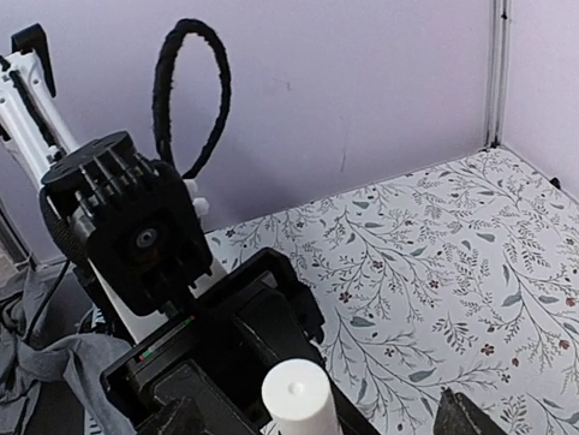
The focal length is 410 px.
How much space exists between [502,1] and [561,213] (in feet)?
1.371

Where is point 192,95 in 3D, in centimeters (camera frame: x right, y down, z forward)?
(-16.1, -20.0, 64.4)

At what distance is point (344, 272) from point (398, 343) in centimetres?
14.6

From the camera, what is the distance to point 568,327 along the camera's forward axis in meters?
0.436

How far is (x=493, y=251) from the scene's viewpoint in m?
0.570

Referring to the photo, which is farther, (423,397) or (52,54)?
(52,54)

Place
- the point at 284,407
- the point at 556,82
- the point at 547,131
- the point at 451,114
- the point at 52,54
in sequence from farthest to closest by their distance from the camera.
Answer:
1. the point at 451,114
2. the point at 547,131
3. the point at 556,82
4. the point at 52,54
5. the point at 284,407

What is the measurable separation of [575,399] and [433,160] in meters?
0.590

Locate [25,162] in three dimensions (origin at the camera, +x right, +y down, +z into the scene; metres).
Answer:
(-0.220, -0.044, 0.291)

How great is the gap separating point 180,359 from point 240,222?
0.662 metres

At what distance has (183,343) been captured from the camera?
15.5 centimetres

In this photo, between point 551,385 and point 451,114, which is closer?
point 551,385

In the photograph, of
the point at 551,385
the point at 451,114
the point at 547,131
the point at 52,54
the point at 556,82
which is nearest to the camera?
the point at 551,385

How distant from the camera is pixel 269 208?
0.809 metres

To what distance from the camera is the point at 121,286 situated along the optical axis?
0.118 meters

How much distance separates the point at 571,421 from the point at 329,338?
1.044ft

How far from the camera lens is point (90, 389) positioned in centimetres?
44.1

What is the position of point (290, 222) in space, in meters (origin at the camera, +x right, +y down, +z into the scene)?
(0.001, 0.009, 0.710)

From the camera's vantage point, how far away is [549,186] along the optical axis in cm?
65.7

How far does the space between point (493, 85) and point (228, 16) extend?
0.553 meters

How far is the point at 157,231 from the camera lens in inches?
4.70

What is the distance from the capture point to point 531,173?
69.7cm

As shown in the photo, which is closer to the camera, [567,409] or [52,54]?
[567,409]
